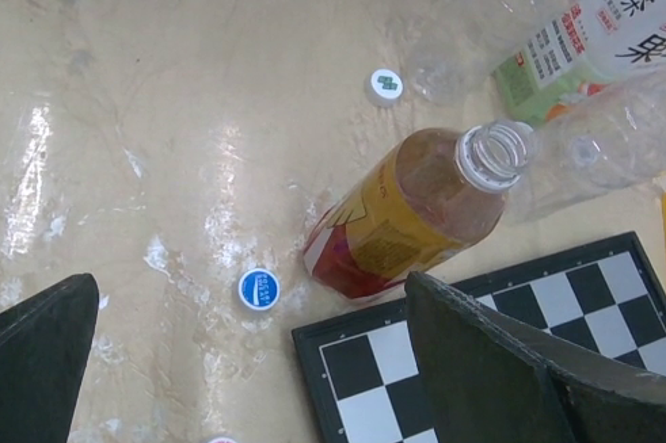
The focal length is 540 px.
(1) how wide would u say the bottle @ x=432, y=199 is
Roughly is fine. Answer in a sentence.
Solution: The bottle @ x=432, y=199 has a width of 6 cm.
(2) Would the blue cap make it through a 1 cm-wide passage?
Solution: No
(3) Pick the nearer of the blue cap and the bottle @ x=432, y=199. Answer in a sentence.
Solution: Of the blue cap and the bottle @ x=432, y=199, nearest the camera position is the bottle.
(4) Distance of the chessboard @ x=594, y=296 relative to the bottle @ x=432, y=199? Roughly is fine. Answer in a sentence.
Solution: The vector from the bottle @ x=432, y=199 to the chessboard @ x=594, y=296 has a length of 25 cm.
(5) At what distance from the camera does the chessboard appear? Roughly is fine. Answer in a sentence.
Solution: The chessboard is at a depth of 41 cm.
